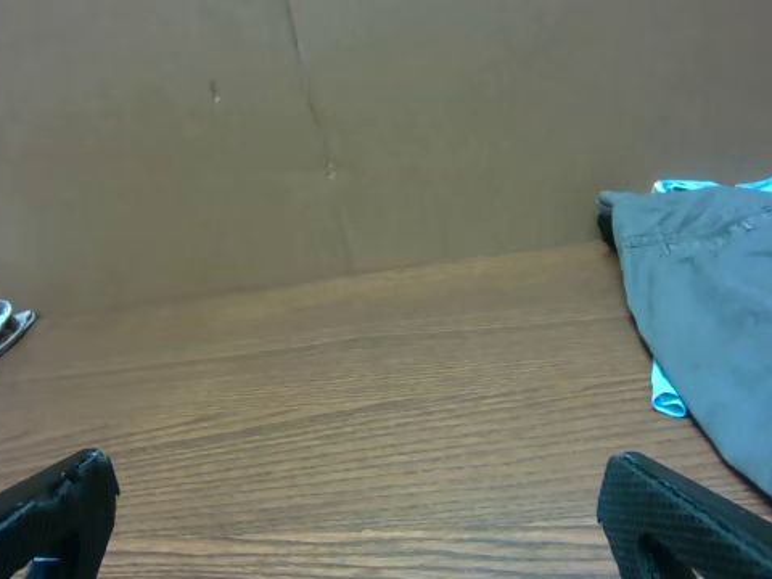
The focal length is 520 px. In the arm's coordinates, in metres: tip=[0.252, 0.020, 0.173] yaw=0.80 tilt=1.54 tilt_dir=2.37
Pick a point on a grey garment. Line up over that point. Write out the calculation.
Grey garment: at (750, 262)
Going straight down, the gripper lands: below the image
Offset right in the image ≈ 0.280 m
Offset up in the image ≈ 0.299 m
Image right, in the arm's axes = (cos(yaw), sin(yaw)) = (cos(0.80), sin(0.80)) = (0.697, 0.717)
Image up, in the arm's axes = (-sin(yaw), cos(yaw)) = (-0.717, 0.697)
Move = offset right * image right + offset up * image up = 0.280 * (0.697, 0.717) + 0.299 * (-0.717, 0.697) = (-0.019, 0.409) m
Goal = tip + move = (0.252, 0.020) + (-0.019, 0.409) = (0.233, 0.429) m
Length of the move = sqrt((-0.019)^2 + 0.409^2) = 0.409 m
Already lined up (within 0.02 m)? 0.409 >= 0.02, so no
